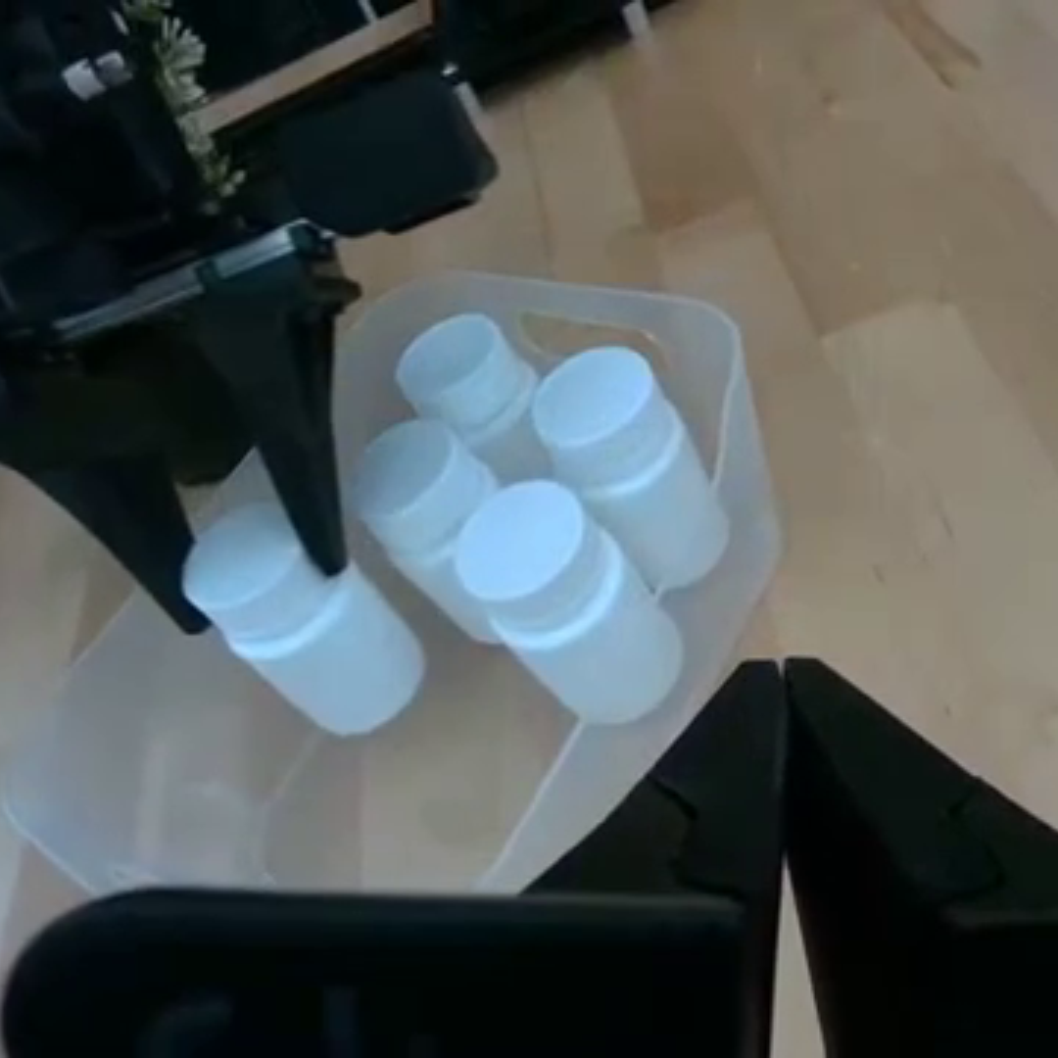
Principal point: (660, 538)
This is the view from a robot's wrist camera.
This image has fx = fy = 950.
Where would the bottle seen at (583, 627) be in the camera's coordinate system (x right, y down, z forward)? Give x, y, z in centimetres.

(-2.0, 2.2, 24.1)

